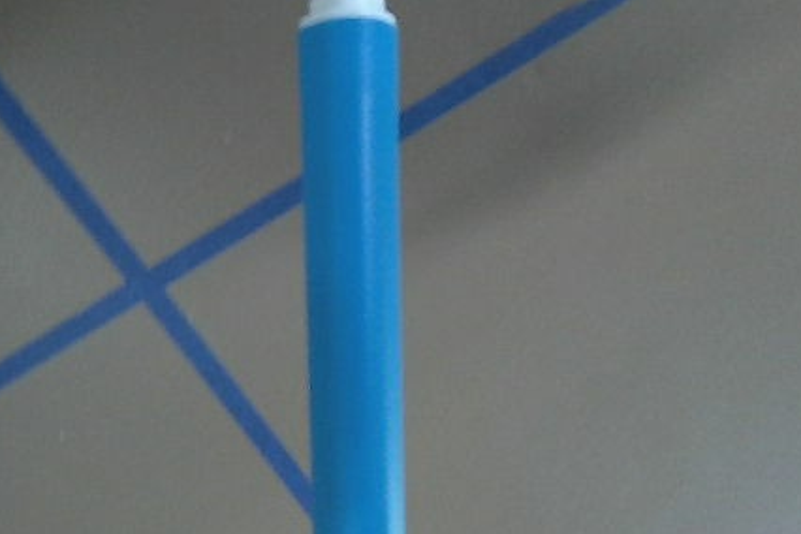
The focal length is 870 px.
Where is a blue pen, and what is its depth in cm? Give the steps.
Pixel: (346, 34)
Opposite edges: (310, 367), (400, 366)
Apparent size = sqrt((400 - 310)^2 + (367 - 366)^2) = 90 px
Real size ≈ 1.4 cm
Distance = focal length * real size / apparent size = 870 * 1.4 / 90 = 13.5 cm
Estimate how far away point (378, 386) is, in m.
0.135
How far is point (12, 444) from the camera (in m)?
0.350
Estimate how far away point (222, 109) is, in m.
0.322
